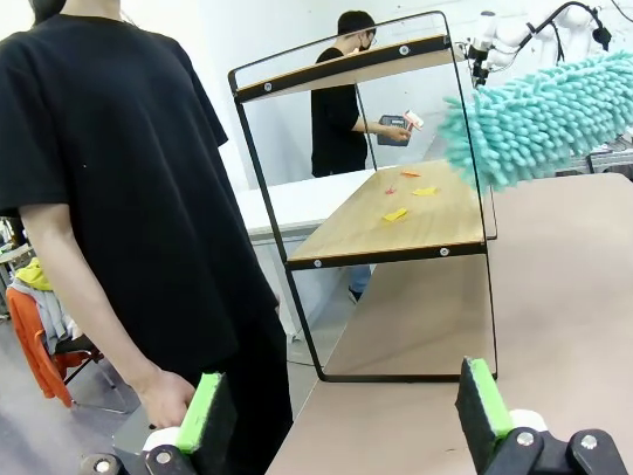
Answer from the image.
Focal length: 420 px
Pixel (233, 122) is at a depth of 205.6 centimetres.
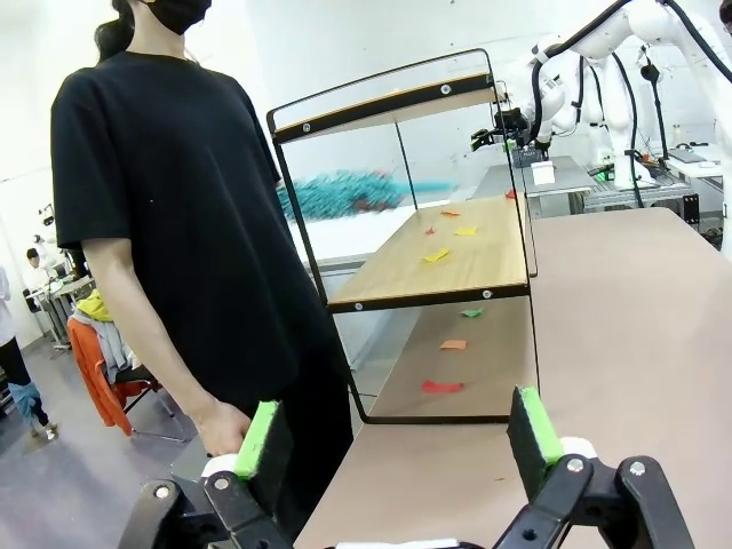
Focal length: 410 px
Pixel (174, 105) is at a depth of 51.7 centimetres.
